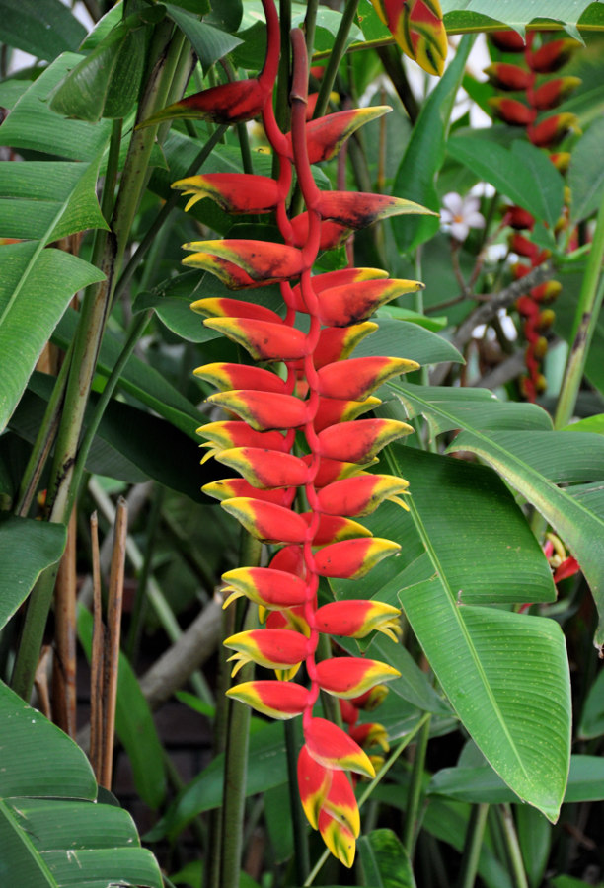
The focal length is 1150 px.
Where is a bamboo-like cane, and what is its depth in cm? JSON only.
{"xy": [113, 645], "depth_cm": 113.0}
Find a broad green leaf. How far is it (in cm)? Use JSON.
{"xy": [500, 686], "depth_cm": 84.2}
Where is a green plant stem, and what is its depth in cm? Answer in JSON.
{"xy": [91, 348], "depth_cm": 95.3}
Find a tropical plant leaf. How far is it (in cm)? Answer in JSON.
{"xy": [427, 154], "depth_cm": 119.4}
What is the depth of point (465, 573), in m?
0.920
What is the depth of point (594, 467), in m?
0.946
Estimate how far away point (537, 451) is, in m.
0.963
